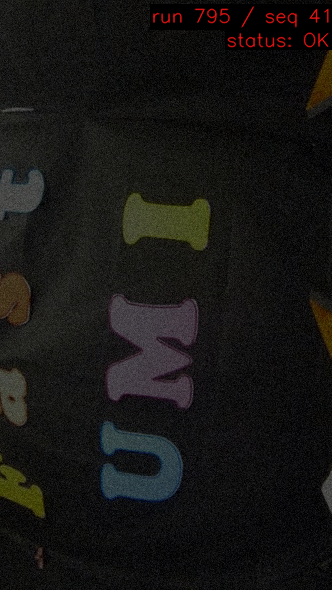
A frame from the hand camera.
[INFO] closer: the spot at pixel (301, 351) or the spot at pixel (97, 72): the spot at pixel (97, 72)
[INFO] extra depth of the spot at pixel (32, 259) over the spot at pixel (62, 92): 171 mm
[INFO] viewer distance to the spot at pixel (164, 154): 1034 mm
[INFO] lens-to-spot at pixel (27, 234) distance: 1083 mm
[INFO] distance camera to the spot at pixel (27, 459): 1157 mm
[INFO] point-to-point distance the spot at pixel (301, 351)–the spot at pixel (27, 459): 1244 mm
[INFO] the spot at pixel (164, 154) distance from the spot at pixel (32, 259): 636 mm
